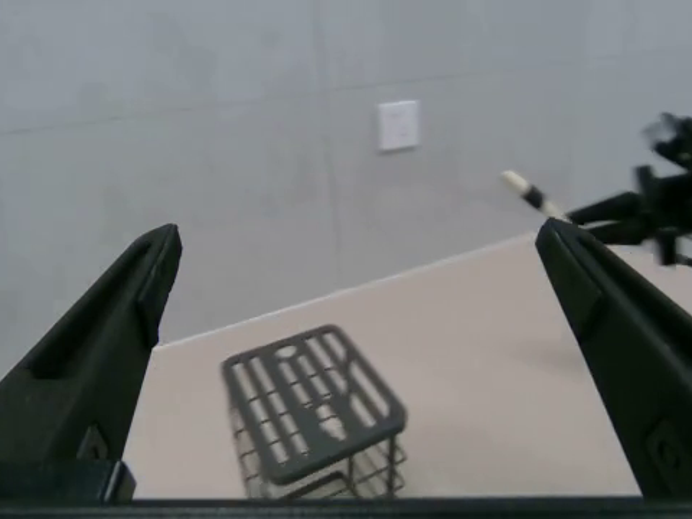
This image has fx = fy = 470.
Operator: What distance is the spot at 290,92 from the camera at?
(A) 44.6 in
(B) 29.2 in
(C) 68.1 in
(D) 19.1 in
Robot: B
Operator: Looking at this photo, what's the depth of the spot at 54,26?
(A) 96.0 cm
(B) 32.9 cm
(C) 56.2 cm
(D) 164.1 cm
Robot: C
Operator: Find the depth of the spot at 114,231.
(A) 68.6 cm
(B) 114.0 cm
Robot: A
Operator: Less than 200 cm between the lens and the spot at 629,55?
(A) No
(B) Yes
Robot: B
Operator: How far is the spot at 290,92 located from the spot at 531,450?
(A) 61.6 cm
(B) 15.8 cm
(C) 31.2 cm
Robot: A
